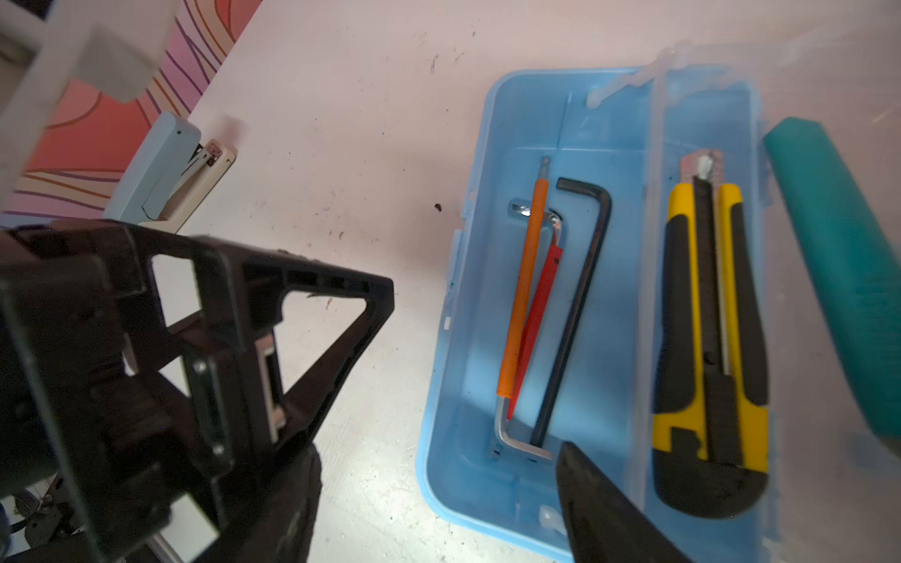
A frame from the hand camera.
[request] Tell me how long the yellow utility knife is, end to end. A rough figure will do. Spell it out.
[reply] One hundred sixty-one millimetres.
